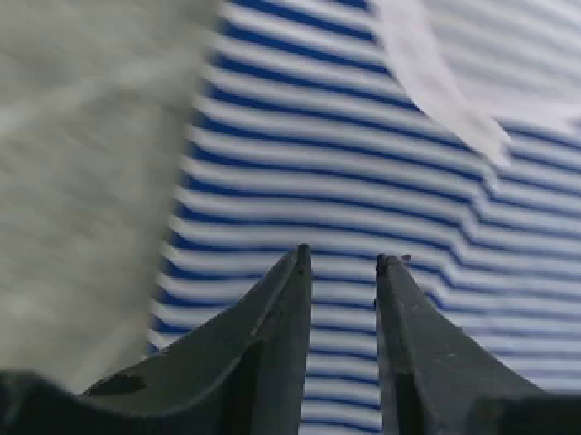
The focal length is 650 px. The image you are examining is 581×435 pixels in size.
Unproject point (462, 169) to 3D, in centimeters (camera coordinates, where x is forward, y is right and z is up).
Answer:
(24.8, 6.8, 1.9)

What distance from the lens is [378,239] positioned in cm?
24.5

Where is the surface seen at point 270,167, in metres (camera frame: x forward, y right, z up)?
(0.223, -0.006, 0.017)

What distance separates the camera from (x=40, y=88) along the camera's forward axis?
0.193 m

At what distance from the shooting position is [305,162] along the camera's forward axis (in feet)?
0.743

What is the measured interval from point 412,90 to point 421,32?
21 mm

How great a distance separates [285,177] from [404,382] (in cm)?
15.1

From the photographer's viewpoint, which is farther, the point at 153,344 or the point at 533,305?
the point at 533,305

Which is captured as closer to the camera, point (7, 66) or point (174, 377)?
point (174, 377)

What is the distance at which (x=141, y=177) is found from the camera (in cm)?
21.0

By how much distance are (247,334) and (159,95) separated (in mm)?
125

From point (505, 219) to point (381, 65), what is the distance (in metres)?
0.087

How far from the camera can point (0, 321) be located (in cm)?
20.9

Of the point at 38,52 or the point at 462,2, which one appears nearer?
the point at 38,52

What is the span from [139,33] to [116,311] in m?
0.089

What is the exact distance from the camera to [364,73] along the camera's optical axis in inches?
8.80

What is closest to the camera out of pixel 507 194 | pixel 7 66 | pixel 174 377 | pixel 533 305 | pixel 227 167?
pixel 174 377

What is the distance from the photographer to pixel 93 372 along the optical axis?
8.82 inches

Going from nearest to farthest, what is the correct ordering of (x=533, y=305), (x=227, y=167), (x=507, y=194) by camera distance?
1. (x=227, y=167)
2. (x=507, y=194)
3. (x=533, y=305)

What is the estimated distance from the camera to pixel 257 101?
21.4cm

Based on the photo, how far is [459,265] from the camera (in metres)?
0.260

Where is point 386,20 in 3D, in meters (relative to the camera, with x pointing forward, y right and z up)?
(0.220, 0.033, 0.069)
